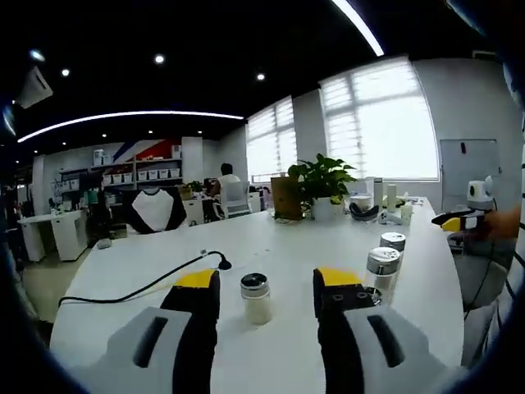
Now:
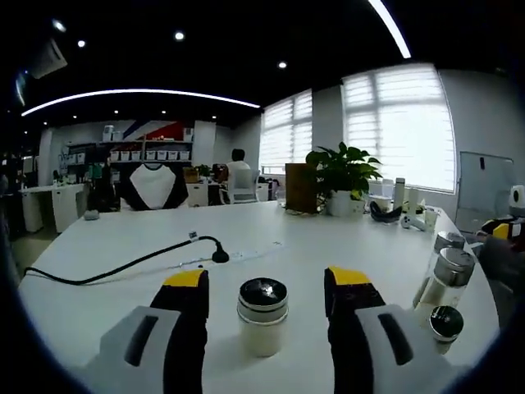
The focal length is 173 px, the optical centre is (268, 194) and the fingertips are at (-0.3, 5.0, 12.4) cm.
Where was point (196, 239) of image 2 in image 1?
[206, 254]
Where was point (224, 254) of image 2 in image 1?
[227, 262]
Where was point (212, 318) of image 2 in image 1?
[221, 318]
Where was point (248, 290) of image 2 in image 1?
[247, 280]
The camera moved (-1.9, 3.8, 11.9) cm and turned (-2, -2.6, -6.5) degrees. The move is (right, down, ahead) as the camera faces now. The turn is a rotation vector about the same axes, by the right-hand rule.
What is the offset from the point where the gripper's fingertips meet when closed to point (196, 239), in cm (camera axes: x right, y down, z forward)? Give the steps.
In image 1: (206, 254)
Lens distortion: too large to triangulate
Estimated depth: about 30.3 cm
Right of the camera: about -13.7 cm
Down from the camera: about 8.5 cm
Offset = (right, down, depth) - fingertips = (-13.7, 8.5, 30.3) - (-0.3, 5.0, 12.4) = (-13.4, 3.5, 17.9) cm
Between the fingers? no
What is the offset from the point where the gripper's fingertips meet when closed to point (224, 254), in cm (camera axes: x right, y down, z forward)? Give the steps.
In image 1: (227, 262)
Lens distortion: small
With the camera's turn undone = (227, 262) rotated by (2, 2.6, 6.5) degrees = (229, 250)
Shift in x = 229 - 224 = 5 px, too small to triangulate
Estimated depth: about 34.1 cm
Right of the camera: about -9.3 cm
Down from the camera: about 12.5 cm
Offset = (right, down, depth) - fingertips = (-9.3, 12.5, 34.1) - (-0.3, 5.0, 12.4) = (-9.0, 7.5, 21.7) cm
Between the fingers? no
